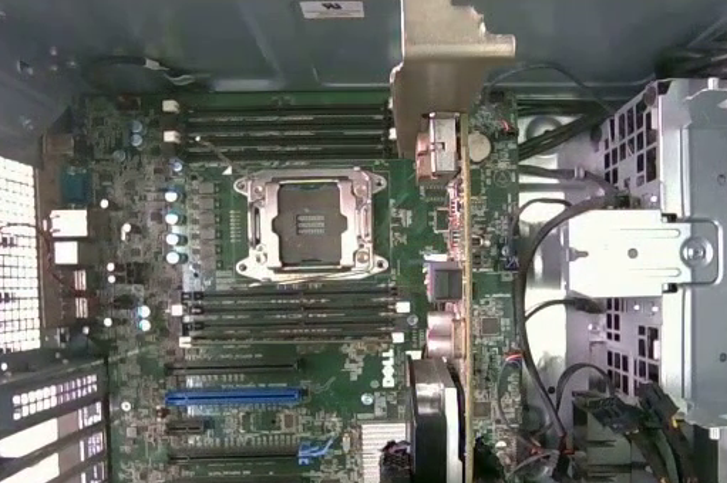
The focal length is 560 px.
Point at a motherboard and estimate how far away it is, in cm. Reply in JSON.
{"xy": [271, 274], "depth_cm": 38.0}
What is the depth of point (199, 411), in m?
0.383
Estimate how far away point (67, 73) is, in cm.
32.4
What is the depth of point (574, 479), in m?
0.349
